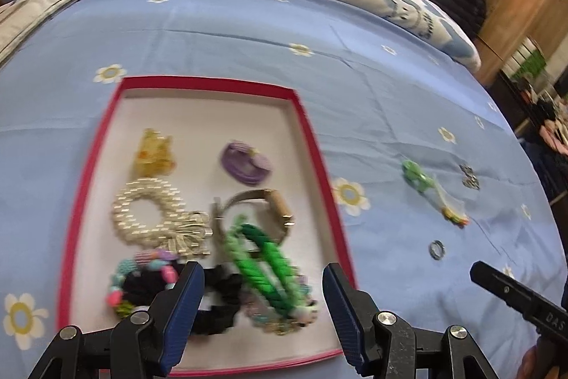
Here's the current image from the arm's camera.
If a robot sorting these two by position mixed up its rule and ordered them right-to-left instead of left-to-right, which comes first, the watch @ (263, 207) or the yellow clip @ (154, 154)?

The watch

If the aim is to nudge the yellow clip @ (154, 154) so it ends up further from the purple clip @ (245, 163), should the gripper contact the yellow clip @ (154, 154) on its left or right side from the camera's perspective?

Right

